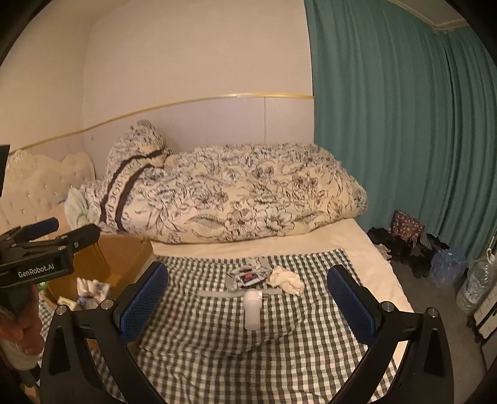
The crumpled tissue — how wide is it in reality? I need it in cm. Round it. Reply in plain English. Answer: Somewhere near 5 centimeters.
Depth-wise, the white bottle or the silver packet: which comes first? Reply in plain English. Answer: The white bottle is closest.
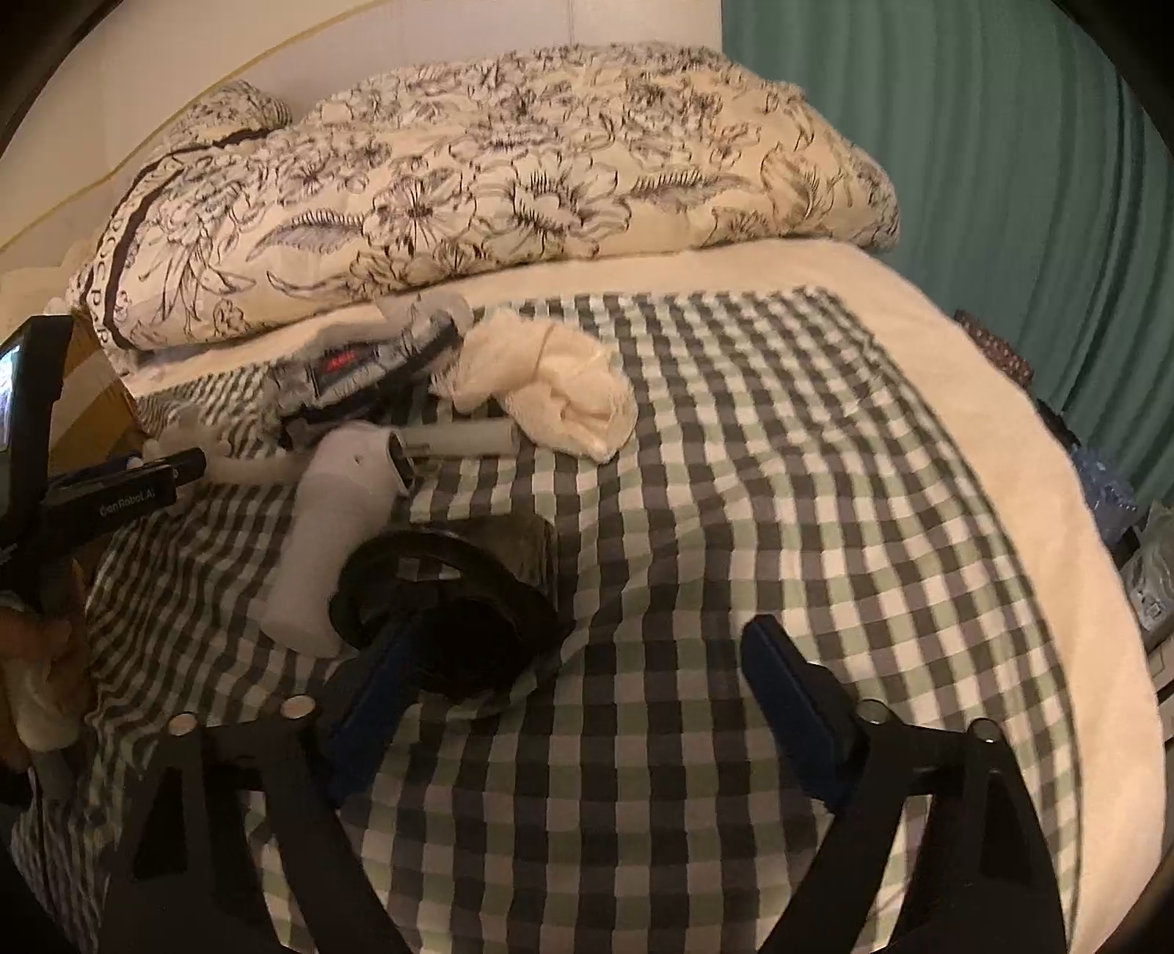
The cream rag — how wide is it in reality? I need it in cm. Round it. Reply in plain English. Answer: Somewhere near 5 centimeters.
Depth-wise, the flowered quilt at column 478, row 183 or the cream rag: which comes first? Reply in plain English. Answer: The cream rag is closest.
